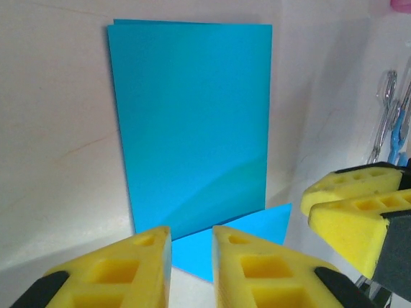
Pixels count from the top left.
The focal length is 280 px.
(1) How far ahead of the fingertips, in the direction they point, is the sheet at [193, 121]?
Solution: Estimated 2.3 in.
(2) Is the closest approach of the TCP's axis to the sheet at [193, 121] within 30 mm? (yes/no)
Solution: yes
